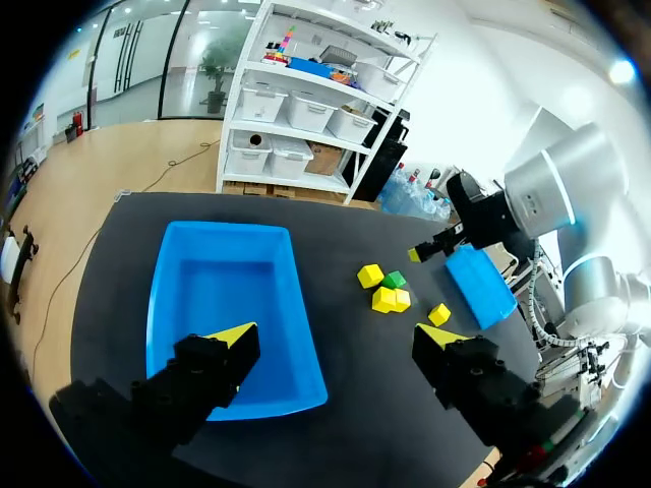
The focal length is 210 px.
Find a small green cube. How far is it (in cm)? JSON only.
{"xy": [394, 280], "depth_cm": 37.8}
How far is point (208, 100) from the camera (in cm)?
179.3
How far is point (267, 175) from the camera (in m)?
1.467
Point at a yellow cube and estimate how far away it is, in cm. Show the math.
Location: (369, 275)
Edges: (359, 281), (381, 270)
Apparent span = sqrt((381 - 359)^2 + (281 - 270)^2) = 25 px
Physical span: about 4.4 cm
Distance = focal length * physical span / apparent span = 210 * 4.4 / 25 = 37.0 cm
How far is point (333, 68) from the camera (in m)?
1.100
